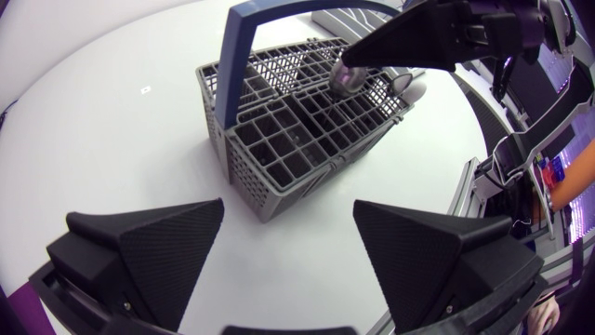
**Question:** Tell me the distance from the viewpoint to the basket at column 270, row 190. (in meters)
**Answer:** About 0.145 meters.

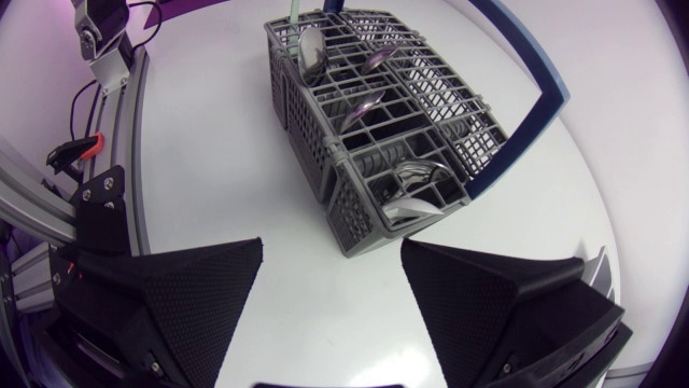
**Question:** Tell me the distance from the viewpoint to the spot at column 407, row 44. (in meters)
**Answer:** About 0.207 meters.

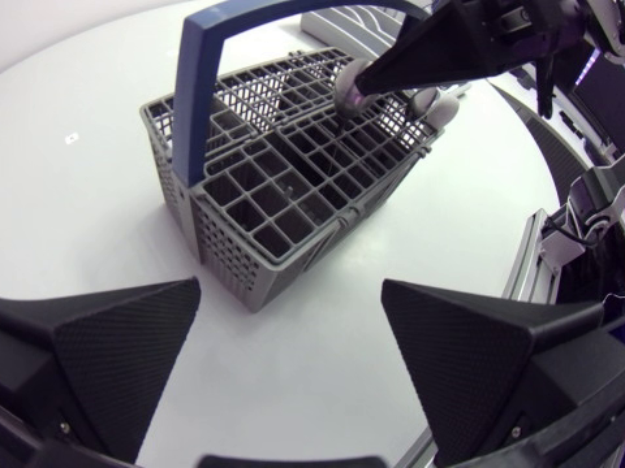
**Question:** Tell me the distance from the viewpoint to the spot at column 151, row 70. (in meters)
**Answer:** About 0.354 meters.

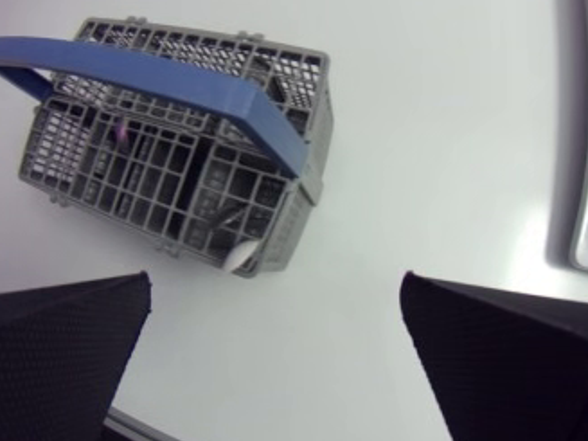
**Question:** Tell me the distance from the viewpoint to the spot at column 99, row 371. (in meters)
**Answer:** About 0.076 meters.

